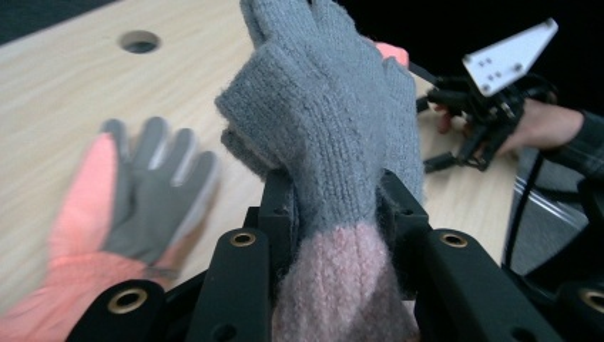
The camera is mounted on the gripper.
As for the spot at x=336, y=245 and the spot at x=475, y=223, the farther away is the spot at x=475, y=223.
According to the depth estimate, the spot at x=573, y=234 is 1.325 metres from the camera.
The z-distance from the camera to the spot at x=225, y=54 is 0.424 metres.
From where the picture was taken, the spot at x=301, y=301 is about 0.072 metres away.
